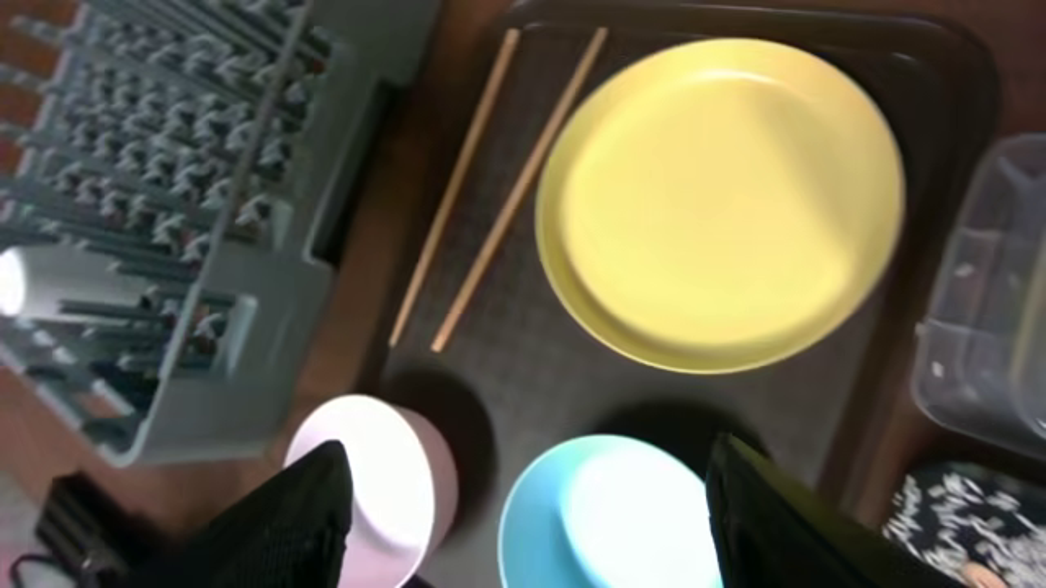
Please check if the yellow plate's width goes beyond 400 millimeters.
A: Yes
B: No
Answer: B: No
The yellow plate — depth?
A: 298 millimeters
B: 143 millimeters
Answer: A: 298 millimeters
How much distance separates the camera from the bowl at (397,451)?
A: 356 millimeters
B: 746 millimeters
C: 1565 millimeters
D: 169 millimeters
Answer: A: 356 millimeters
